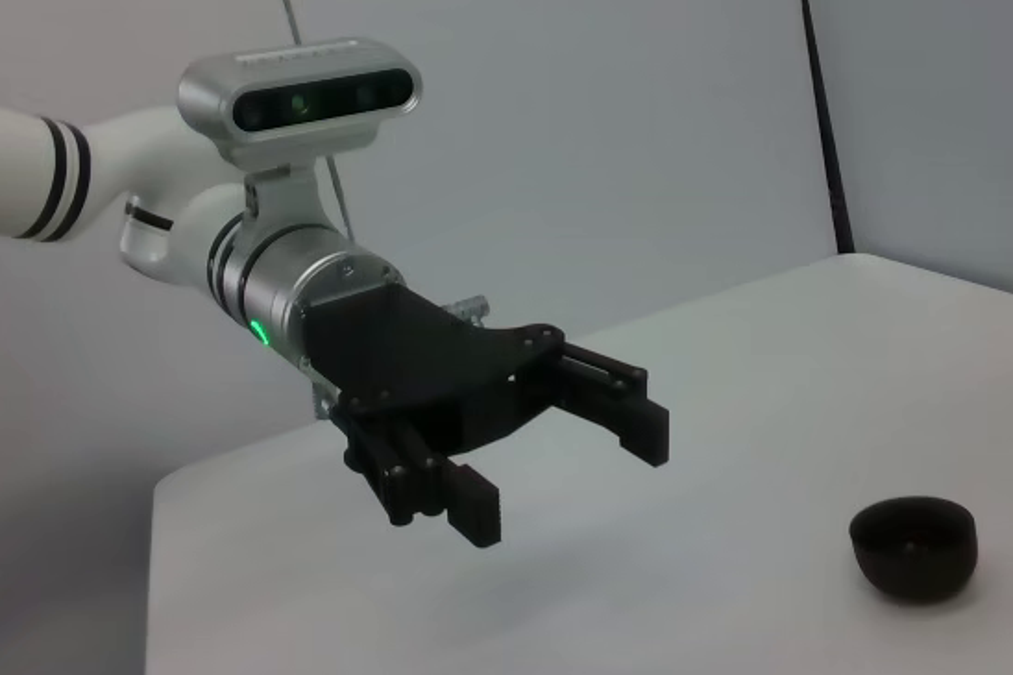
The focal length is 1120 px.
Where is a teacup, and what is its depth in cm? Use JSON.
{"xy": [914, 546], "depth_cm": 48.1}
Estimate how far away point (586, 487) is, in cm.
63.8
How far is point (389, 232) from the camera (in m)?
0.825
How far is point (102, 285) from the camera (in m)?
0.768
